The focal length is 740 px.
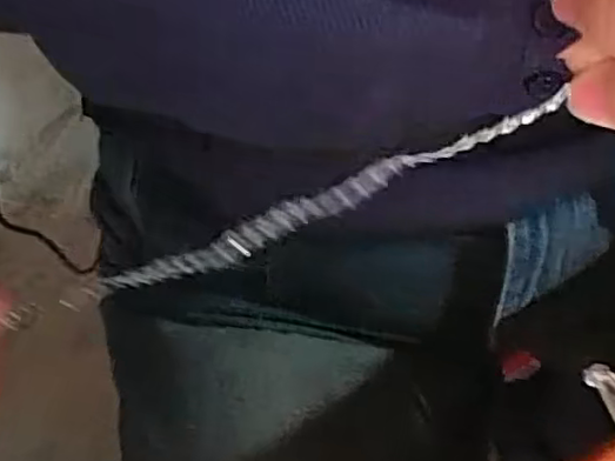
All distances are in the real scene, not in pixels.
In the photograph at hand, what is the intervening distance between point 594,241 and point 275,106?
0.642ft

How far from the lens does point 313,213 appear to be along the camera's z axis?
20.9cm

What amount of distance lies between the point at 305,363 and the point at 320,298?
4.3cm

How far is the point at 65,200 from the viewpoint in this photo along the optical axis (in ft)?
3.90

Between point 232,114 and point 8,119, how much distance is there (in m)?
1.08

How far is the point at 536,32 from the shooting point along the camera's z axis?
214mm

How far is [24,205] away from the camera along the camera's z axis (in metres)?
1.15

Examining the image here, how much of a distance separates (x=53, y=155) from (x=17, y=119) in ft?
0.34

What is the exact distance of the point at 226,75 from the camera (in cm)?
27.3

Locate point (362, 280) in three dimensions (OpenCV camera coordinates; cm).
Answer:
(2.7, 2.4, 37.0)

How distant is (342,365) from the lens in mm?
397

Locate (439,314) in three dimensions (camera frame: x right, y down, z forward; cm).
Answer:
(6.8, 4.3, 38.7)

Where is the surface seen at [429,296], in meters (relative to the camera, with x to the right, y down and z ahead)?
(0.062, 0.033, 0.380)

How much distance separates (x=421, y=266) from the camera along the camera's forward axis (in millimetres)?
365

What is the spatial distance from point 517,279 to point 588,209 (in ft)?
0.17

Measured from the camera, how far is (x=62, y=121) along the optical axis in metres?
1.25

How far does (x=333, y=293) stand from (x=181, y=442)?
127 millimetres

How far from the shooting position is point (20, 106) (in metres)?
1.27
